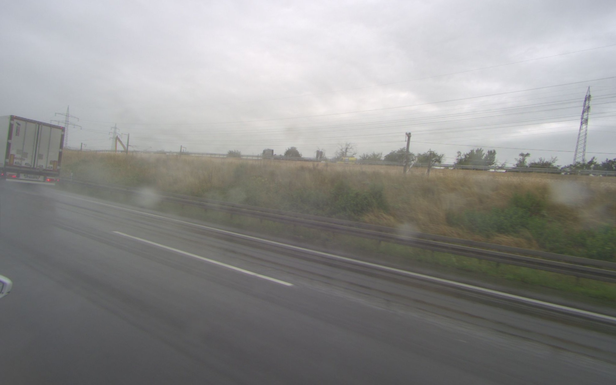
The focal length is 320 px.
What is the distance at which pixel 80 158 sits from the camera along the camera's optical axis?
1982 centimetres

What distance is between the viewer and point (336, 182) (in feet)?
68.6

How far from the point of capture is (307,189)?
20385 millimetres

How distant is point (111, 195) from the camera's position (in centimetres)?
2141

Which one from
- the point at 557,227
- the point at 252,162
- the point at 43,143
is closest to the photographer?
the point at 557,227

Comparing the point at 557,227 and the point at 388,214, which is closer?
the point at 557,227

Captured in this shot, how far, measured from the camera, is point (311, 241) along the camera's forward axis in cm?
1343

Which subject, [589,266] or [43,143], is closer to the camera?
[589,266]

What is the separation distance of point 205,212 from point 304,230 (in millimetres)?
6253

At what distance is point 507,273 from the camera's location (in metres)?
9.92

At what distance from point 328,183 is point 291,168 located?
4.55 metres

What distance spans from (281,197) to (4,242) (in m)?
15.2

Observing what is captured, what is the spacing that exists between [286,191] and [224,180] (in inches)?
242

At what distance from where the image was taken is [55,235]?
1912 cm

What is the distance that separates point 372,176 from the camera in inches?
809

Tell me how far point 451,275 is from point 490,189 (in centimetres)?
853

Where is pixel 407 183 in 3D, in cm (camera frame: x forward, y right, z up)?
(1887, 586, 99)

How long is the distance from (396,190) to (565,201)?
7715mm

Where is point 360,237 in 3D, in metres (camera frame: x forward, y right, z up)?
(12.47, 2.01, -1.40)

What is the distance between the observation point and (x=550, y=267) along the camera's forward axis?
9.30m

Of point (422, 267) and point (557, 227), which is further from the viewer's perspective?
point (557, 227)

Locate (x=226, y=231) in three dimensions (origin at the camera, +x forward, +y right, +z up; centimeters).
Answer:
(1180, -309, -110)

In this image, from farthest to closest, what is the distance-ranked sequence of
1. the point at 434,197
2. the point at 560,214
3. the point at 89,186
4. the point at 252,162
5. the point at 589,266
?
the point at 252,162 → the point at 89,186 → the point at 434,197 → the point at 560,214 → the point at 589,266
